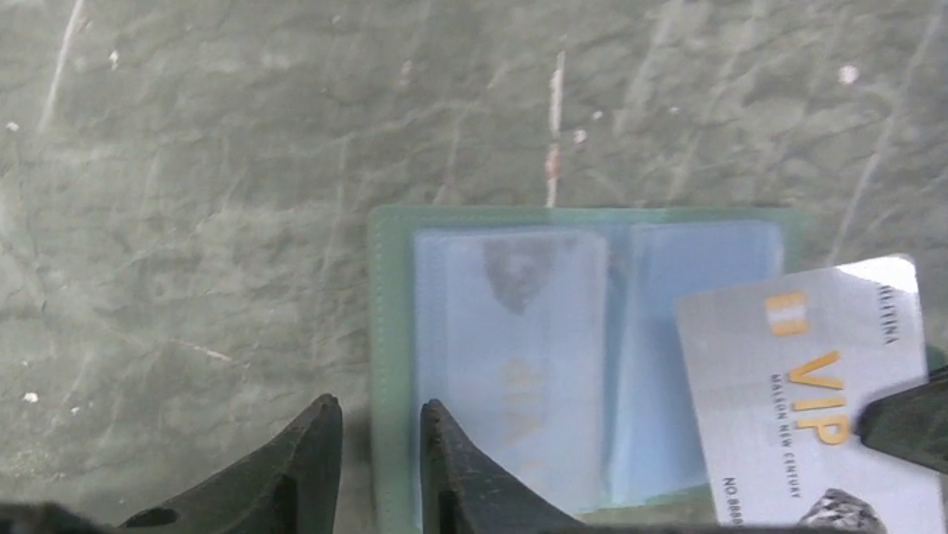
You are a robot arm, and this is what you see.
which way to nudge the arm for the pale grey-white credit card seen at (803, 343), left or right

Easy: right.

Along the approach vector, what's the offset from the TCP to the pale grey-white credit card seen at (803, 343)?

22 mm in the pointing direction.

